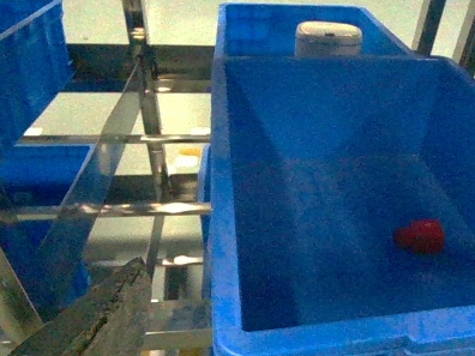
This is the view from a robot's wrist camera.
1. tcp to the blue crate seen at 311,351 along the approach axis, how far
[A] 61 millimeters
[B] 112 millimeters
B
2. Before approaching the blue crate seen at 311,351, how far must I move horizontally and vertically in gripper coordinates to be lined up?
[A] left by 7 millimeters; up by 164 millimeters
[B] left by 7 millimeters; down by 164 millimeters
B
